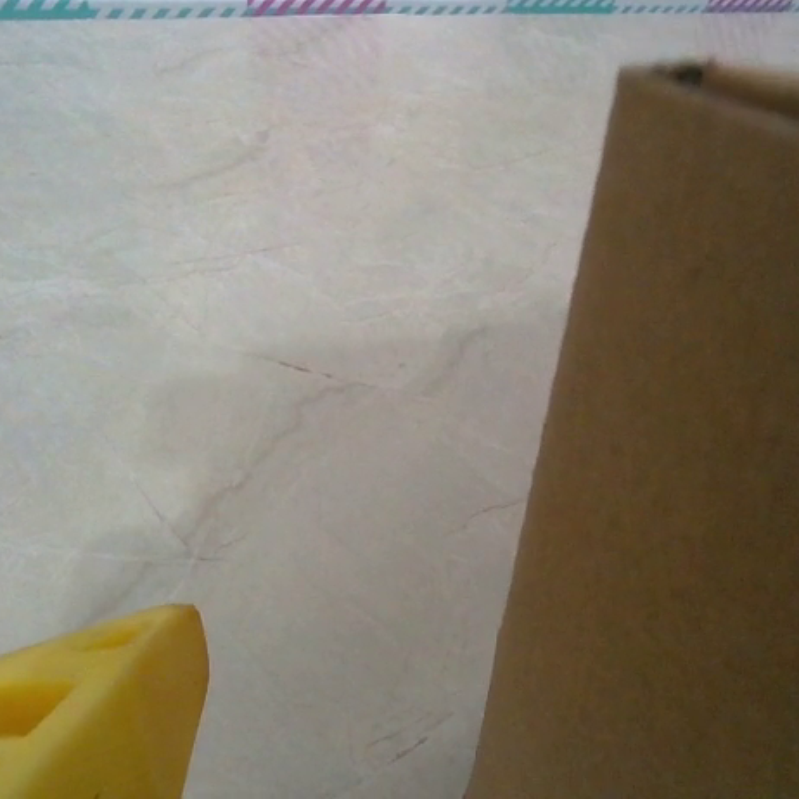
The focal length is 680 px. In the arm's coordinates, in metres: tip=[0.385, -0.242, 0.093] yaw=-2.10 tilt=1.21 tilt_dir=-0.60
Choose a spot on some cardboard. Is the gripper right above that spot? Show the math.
Cardboard: at (703, 504)
Spot straight below the gripper: (368, 778)
Error right in the picture ≈ 0.016 m
Error up in the picture ≈ -0.007 m, after correcting for the viewing angle (in raw pixels, the point is above the landing spot)
Picture right, in the arm's axes = (cos(yaw), sin(yaw)) = (cos(-2.10), sin(-2.10)) = (-0.505, -0.863)
Picture up, in the arm's axes = (-sin(yaw), cos(yaw)) = (0.863, -0.505)
Move = error right * picture right + error up * picture up = 0.016 * (-0.505, -0.863) + (-0.007) * (0.863, -0.505) = (-0.014, -0.010) m
Goal = tip + move = (0.385, -0.242) + (-0.014, -0.010) = (0.371, -0.252) m
Length of the move = sqrt((-0.014)^2 + (-0.010)^2) = 0.017 m
Lined up (within 0.02 m)? 0.017 < 0.02, so yes
